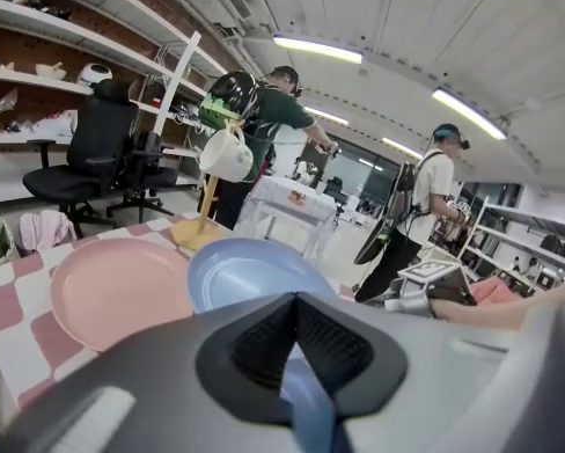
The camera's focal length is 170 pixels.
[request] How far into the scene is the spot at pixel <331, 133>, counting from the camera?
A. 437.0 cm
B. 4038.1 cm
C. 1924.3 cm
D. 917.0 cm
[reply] A.
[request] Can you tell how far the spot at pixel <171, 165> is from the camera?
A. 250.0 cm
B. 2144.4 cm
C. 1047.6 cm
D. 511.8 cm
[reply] A.
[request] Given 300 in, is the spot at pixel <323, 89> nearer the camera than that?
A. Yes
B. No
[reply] A.
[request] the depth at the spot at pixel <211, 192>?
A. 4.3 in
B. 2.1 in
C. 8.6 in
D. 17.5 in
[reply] D.
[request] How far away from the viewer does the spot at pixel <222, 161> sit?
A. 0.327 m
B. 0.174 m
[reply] A.
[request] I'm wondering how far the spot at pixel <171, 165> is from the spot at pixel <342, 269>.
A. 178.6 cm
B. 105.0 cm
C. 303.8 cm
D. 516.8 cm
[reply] C.
